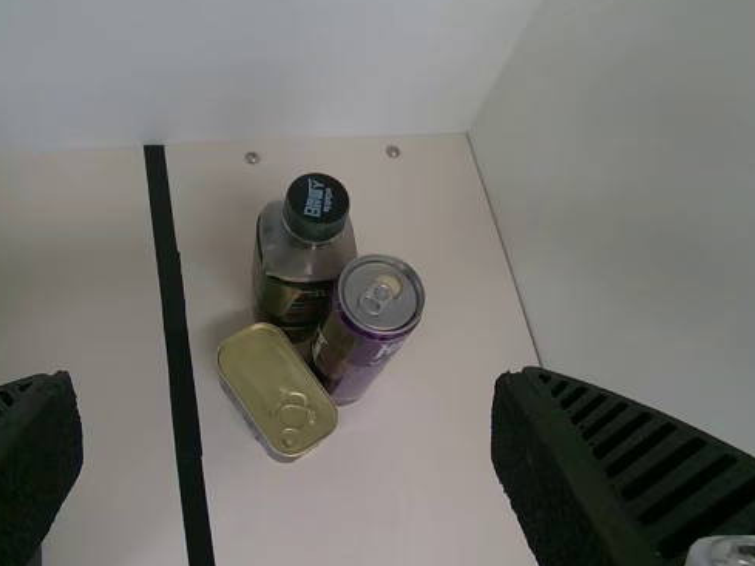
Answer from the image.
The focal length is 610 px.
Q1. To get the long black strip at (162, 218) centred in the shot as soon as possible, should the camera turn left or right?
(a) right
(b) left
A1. b

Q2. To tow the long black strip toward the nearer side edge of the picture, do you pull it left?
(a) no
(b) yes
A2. b

